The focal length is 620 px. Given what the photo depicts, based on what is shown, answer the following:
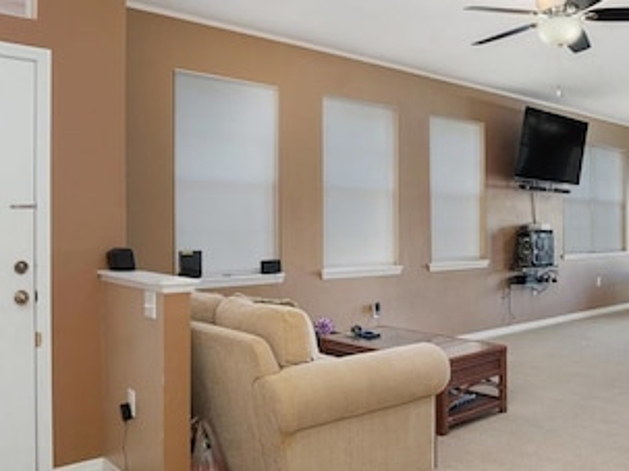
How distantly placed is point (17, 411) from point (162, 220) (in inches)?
65.3

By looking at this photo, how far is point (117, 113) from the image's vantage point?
329cm

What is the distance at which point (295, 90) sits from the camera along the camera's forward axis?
510cm

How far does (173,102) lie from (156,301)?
215cm

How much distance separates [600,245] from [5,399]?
765cm

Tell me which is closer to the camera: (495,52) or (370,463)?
(370,463)

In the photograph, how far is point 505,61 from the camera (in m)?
5.60

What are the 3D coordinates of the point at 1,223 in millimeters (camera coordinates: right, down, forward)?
(-1441, -61, 3005)

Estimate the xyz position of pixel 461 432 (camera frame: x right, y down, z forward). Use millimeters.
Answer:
(911, 1201, 3741)

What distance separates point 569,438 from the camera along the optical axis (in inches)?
140

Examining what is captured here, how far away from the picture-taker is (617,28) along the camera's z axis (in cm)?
450

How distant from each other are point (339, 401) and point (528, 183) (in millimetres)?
5241

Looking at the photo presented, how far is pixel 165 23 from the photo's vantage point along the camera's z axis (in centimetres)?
440

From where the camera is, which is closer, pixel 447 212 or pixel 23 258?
pixel 23 258

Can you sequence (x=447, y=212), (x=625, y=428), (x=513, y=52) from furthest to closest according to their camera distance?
1. (x=447, y=212)
2. (x=513, y=52)
3. (x=625, y=428)

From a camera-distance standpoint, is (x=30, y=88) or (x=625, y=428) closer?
(x=30, y=88)

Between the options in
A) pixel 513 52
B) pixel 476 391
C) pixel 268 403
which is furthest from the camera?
pixel 513 52

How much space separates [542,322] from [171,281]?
5841 millimetres

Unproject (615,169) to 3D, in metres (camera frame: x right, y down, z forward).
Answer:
(4.36, -0.96, 8.60)

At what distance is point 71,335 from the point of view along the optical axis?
3176 millimetres

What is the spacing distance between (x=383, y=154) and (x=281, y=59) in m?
1.34

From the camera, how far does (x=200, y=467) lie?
283 cm

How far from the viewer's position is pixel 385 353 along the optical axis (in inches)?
111
